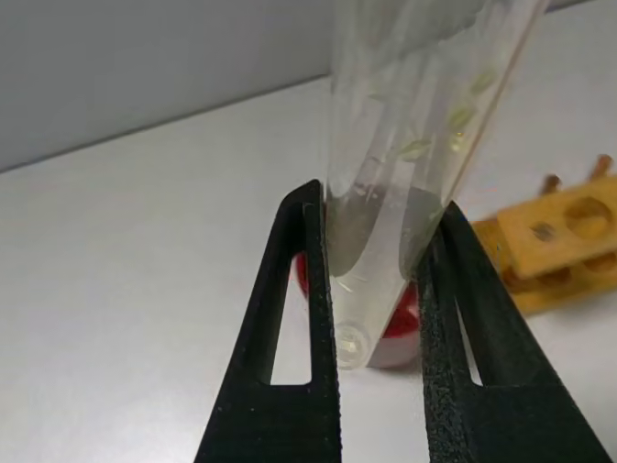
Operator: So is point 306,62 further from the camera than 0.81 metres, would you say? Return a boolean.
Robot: false
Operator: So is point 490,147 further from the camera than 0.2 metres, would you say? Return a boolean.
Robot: true
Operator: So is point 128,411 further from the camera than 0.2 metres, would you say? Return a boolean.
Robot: true
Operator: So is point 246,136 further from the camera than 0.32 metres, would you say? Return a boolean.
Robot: true
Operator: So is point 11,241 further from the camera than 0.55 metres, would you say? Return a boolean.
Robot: false
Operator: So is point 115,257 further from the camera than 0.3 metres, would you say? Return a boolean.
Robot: true
